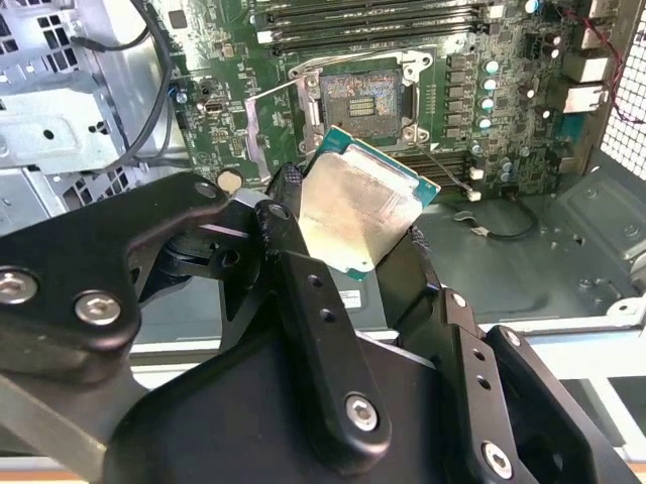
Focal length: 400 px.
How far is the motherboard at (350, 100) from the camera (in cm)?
28.2
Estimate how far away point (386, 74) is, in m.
0.285
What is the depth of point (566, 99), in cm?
26.8
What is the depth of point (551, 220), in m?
0.297
